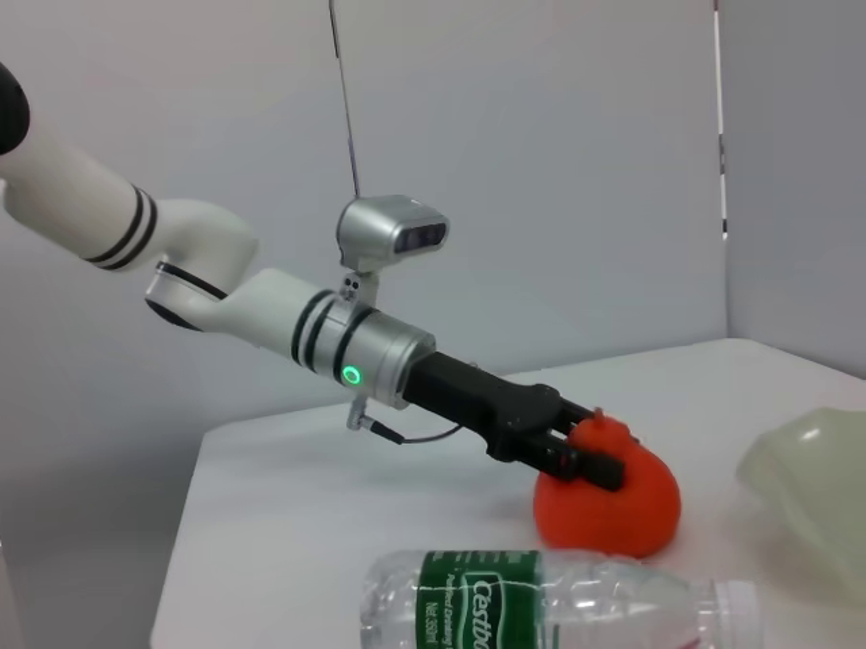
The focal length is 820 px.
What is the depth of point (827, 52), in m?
0.730
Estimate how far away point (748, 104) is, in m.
0.849
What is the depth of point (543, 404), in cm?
51.1
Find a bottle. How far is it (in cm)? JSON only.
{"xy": [428, 601], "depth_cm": 35.9}
